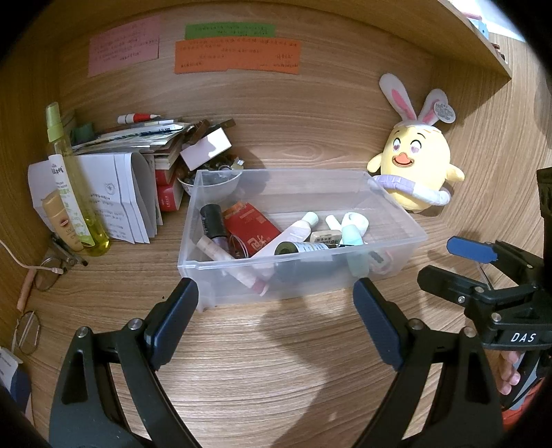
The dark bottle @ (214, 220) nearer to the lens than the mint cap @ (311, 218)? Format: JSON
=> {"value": true}
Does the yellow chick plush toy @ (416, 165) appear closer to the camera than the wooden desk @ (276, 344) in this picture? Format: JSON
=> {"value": false}
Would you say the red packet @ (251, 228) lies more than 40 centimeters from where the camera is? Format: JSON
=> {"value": false}
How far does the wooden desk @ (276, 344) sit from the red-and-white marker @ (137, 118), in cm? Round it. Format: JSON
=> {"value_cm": 39}
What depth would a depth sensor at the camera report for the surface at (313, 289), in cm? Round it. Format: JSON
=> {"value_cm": 21}
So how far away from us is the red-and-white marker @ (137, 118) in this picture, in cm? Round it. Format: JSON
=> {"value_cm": 27}
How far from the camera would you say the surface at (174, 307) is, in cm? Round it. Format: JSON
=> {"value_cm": 8}
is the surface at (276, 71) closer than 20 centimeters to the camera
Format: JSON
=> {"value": false}
